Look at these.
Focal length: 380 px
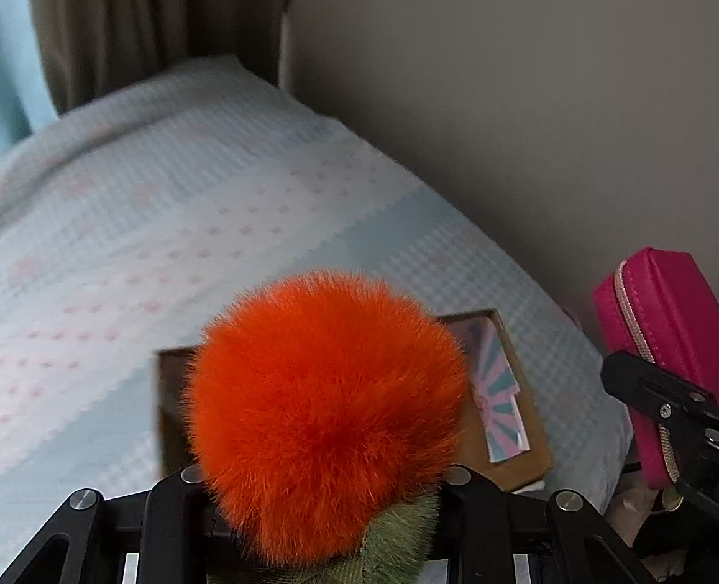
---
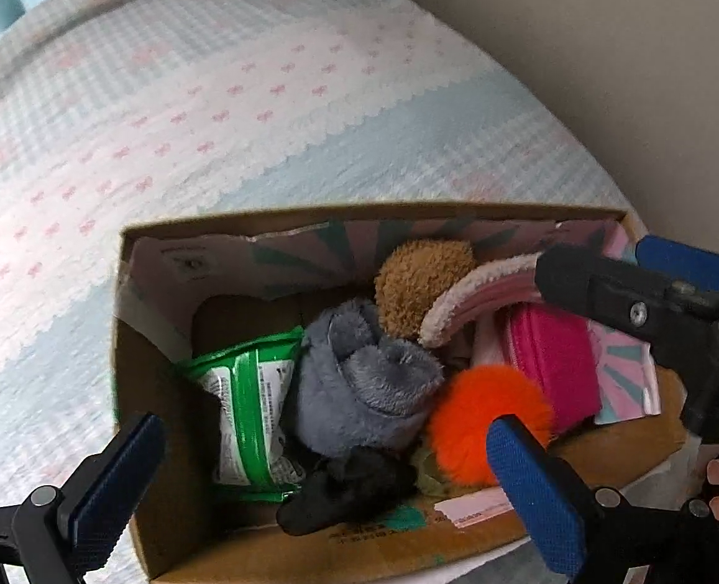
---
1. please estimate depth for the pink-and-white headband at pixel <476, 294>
17.6 cm
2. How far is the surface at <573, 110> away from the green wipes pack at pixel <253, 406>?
53.1 cm
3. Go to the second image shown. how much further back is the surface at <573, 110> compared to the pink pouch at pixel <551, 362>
23.4 cm
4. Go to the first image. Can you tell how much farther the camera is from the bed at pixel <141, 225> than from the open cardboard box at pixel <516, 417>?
12.2 cm
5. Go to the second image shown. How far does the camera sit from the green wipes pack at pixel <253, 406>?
17.1 cm
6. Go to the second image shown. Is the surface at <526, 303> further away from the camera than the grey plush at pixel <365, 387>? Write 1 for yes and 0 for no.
1
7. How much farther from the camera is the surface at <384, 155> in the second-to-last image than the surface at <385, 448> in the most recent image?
46.7 cm
